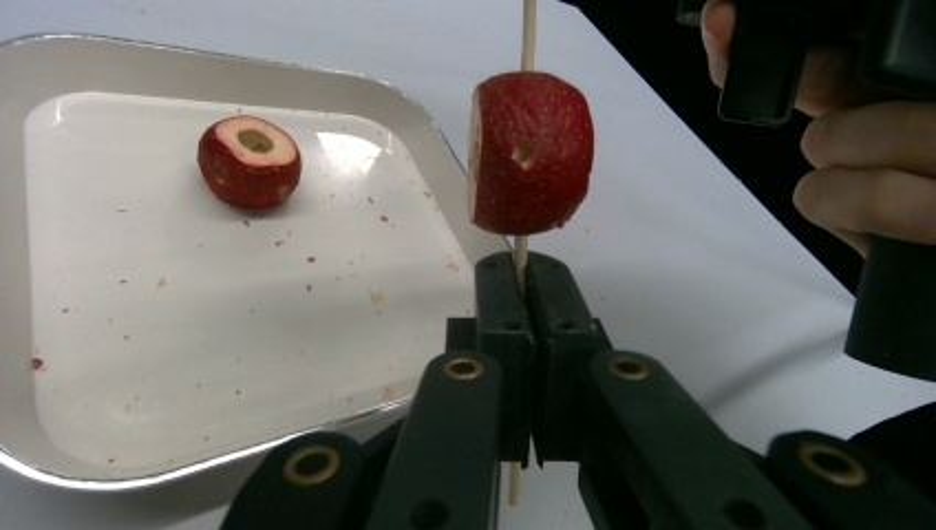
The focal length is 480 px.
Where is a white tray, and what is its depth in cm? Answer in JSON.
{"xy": [67, 440], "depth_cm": 10.4}
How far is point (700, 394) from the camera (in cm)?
21.4
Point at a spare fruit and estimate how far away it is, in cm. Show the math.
Location: (248, 162)
Endpoints: (216, 194), (282, 129)
Size in the image = √((282 − 216)² + (194 − 129)²) = 93 px
Real size ≈ 3.1 cm
Distance from the camera = focal length × real size ÷ size in the image = 480 × 3.1 ÷ 93 = 16.0 cm
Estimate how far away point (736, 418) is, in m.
0.216
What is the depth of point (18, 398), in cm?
10.3
